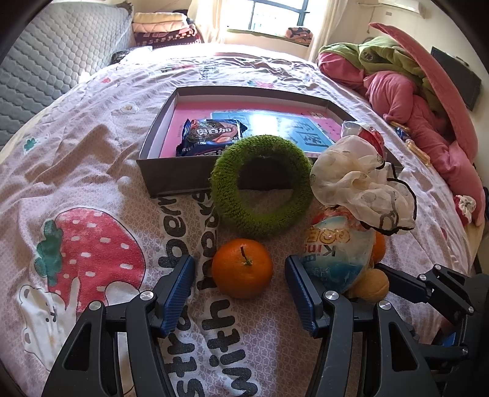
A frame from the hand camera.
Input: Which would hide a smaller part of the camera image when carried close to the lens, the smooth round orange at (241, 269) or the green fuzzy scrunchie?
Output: The smooth round orange
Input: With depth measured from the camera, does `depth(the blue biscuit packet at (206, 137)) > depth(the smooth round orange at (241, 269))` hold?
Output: Yes
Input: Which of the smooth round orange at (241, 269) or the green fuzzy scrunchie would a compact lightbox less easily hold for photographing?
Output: The green fuzzy scrunchie
